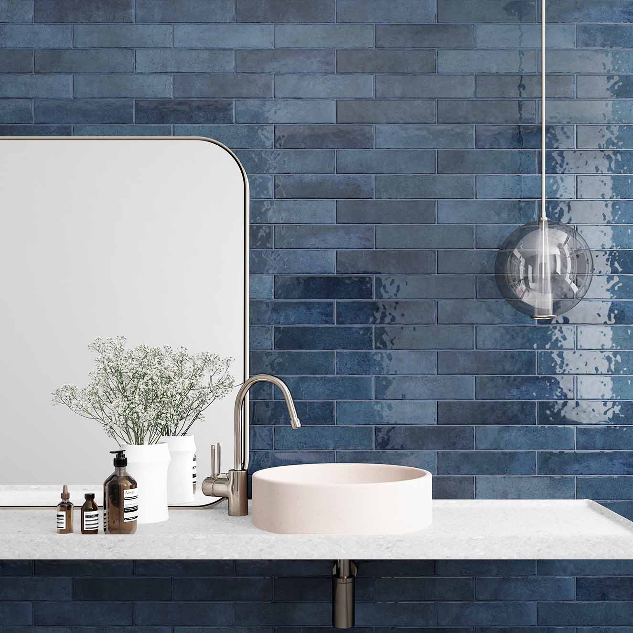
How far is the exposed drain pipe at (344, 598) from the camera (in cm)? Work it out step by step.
Edge pixels: (345, 559), (342, 629)
True span ≈ 18.8 cm
Span in pixels = sqrt((345 - 342)^2 + (629 - 559)^2) = 70 px
Focal length ≈ 680 px
Distance = focal length * true span / span in pixels = 680 * 18.8 / 70 = 182.6 cm
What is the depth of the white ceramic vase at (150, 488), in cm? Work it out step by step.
Edge pixels: (147, 444), (153, 523)
True span ≈ 19.6 cm
Span in pixels = sqrt((153 - 147)^2 + (523 - 444)^2) = 79 px
Distance = focal length * true span / span in pixels = 680 * 19.6 / 79 = 168.7 cm
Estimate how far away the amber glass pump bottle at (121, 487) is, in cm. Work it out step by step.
Edge pixels: (121, 449), (120, 534)
True span ≈ 19.7 cm
Span in pixels = sqrt((121 - 120)^2 + (534 - 449)^2) = 85 px
Distance = focal length * true span / span in pixels = 680 * 19.7 / 85 = 157.6 cm
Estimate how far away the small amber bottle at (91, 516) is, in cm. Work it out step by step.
Edge pixels: (90, 493), (90, 534)
True span ≈ 9.6 cm
Span in pixels = 534 - 493 = 41 px
Distance = focal length * true span / span in pixels = 680 * 9.6 / 41 = 159.2 cm
